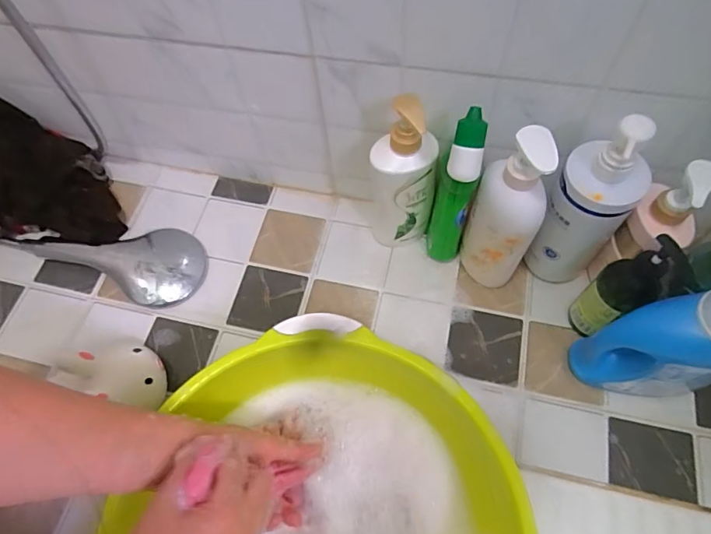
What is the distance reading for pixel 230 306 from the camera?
65.4cm

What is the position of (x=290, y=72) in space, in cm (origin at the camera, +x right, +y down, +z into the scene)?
(-7.6, -22.7, 53.7)

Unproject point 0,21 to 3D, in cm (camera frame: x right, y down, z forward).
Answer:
(-45.2, -31.2, 58.6)

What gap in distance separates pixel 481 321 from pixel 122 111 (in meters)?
0.601

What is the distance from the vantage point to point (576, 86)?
46.2 cm

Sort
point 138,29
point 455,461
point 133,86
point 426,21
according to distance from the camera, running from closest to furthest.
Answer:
1. point 426,21
2. point 455,461
3. point 138,29
4. point 133,86

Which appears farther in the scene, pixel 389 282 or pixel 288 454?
pixel 389 282

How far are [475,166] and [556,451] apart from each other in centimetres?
35.0

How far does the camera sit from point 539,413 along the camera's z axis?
56.4 cm

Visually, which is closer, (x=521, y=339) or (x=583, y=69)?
(x=583, y=69)

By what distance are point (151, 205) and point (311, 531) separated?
1.793ft

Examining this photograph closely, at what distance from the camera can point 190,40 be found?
0.545 meters

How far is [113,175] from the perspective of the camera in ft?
2.638

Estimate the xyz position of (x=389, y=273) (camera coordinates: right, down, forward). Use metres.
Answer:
(0.048, 0.009, 0.658)

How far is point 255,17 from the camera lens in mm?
490

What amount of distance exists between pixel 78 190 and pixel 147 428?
0.496 metres

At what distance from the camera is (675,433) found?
55.0cm

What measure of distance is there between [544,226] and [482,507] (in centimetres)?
31.5

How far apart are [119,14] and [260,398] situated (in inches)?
18.52

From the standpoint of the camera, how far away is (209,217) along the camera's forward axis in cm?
72.2

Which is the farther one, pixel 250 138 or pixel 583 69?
pixel 250 138

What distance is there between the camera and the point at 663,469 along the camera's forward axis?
533mm

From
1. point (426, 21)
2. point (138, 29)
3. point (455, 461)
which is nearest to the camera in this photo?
point (426, 21)
